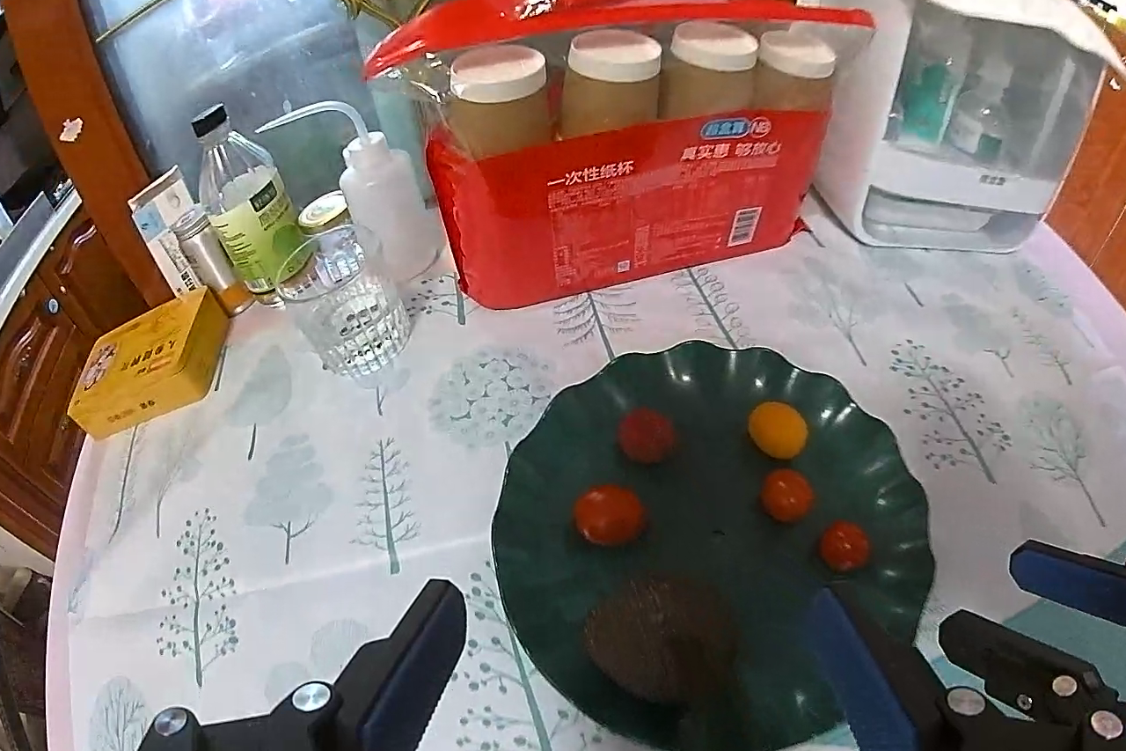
Question: Edge to edge, how wide is the small orange at pixel (775, 425)?
Answer: approx. 0.037 metres

Question: How far is the green plate at pixel (706, 528) to the small orange at pixel (775, 425)?
Answer: approx. 0.071 metres

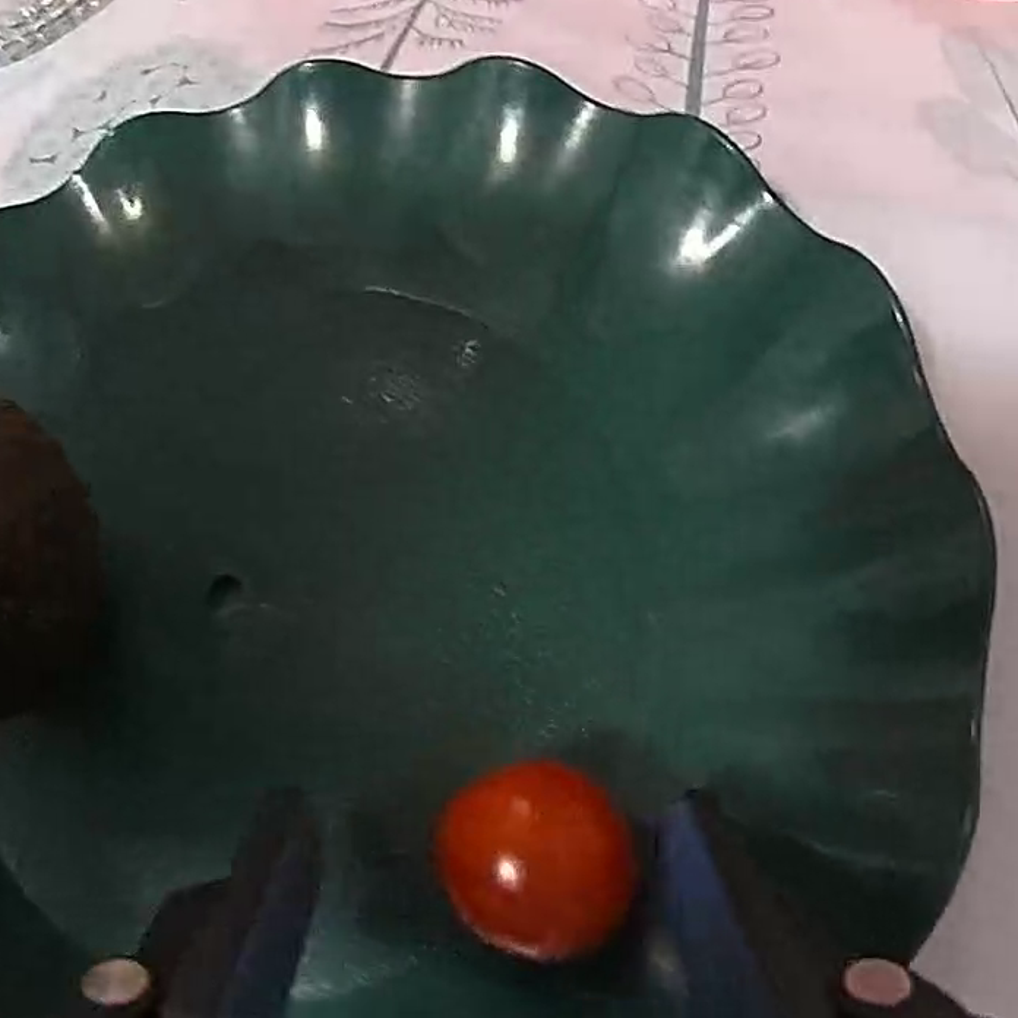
Question: Edge to edge, how wide is the cherry tomato at pixel (533, 847)?
Answer: approx. 0.026 metres

Question: How far is the cherry tomato at pixel (533, 847) to the dark green scalloped plate at pixel (468, 411)?
Answer: approx. 0.083 metres

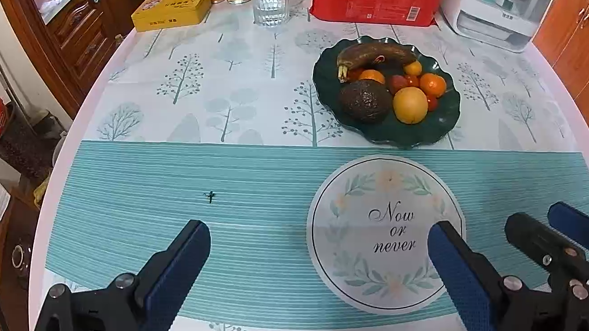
Question: Edge to edge, how wide is the avocado at pixel (366, 101)?
Answer: approx. 0.068 metres

Question: How far is the dark green scalloped plate at pixel (438, 124) to the avocado at pixel (366, 101)?
Answer: approx. 0.128 metres

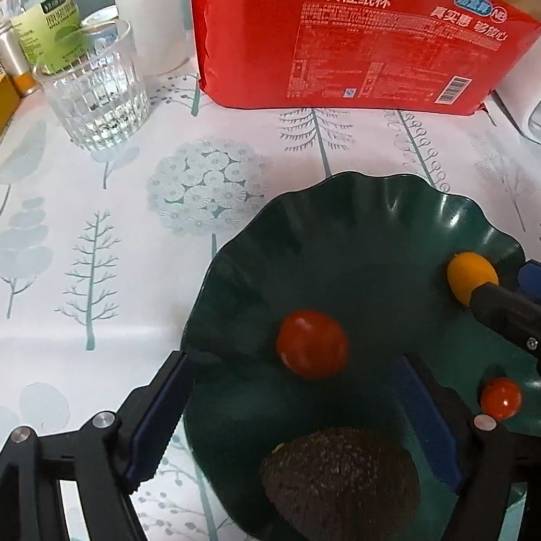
Question: Edge to edge, how wide is the red tomato at pixel (311, 344)?
Answer: approx. 0.035 metres

Question: How far is the pale tree-print cloth at pixel (47, 276) to the red tomato at pixel (311, 344)?
Answer: approx. 0.182 metres

